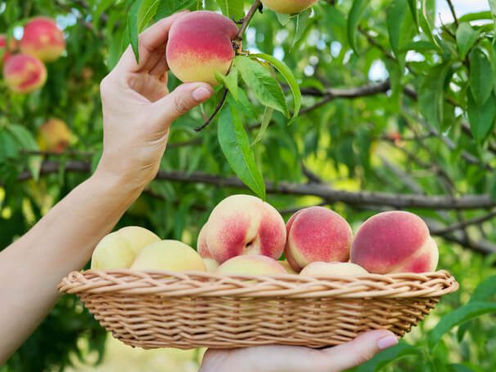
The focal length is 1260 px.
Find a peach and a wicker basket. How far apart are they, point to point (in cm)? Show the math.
Peach: at (395, 244), depth ≈ 112.4 cm
Wicker basket: at (251, 305), depth ≈ 104.0 cm
Difference in the image plane ≈ 13.7 cm
Depth difference = 112.4 - 104.0 = 8.4 cm
Total distance = sqrt(difference in the image plane^2 + depth difference^2) = sqrt(13.7^2 + 8.4^2) = 16.1 cm
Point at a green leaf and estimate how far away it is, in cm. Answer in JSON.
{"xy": [239, 149], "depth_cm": 105.2}
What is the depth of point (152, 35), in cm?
120.3
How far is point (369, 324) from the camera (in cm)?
107.7
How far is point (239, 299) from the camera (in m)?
1.036
